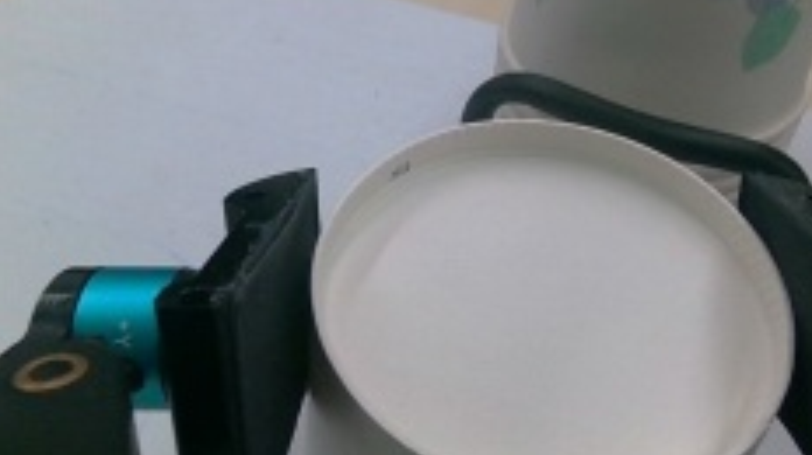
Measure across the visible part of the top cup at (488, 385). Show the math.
True size ≈ 4.8 cm
Opposite edges: (318, 371), (775, 409)
Apparent size = sqrt((775 - 318)^2 + (409 - 371)^2) = 459 px
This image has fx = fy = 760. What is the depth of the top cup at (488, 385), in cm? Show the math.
Depth = focal length * true size / apparent size = 760 * 4.8 / 459 = 7.9 cm
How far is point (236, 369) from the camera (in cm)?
7.3
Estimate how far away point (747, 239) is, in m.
0.094
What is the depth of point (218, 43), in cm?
35.9
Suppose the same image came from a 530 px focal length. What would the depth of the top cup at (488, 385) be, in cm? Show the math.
Depth = focal length * true size / apparent size = 530 * 4.8 / 459 = 5.5 cm
